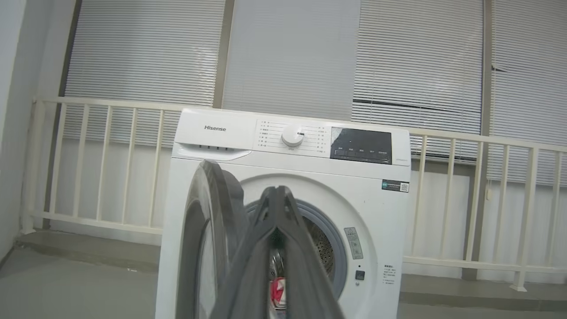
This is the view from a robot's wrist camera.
spatial distance the surface at <421, 48> to the white railing at <88, 168>: 2.34 m
the white railing at <88, 168> camera range: 1.41 m
distance camera to the surface at <210, 87>: 1.42 m
the surface at <371, 262> vs the surface at <421, 48> nearer: the surface at <371, 262>
distance from camera to the surface at <102, 283>: 1.11 m
estimated depth of the surface at <474, 278>: 1.49 m
depth to the surface at <335, 249>: 0.53 m
